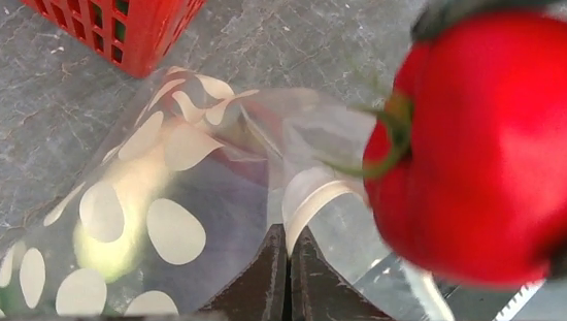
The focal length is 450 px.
- How far off is point (394,108) from whoever took this picture? A rough figure will do.
- That's 13 cm.
- I'd like to know which is nearer the camera: point (396,134) or point (507,79).
- Point (507,79), by the look of it.
- Tell me whether point (489,51) is closer to the camera than point (64,34).
- Yes
- Depth estimate for point (266,300), please. A rough figure will do.
- Maybe 8 cm.
- How far is point (464,205) from me, looking through this camera? A rough figure will do.
- About 10 cm.
- Using depth, how far is point (394,108) from point (64,34)? A rough figure will do.
- I get 30 cm.
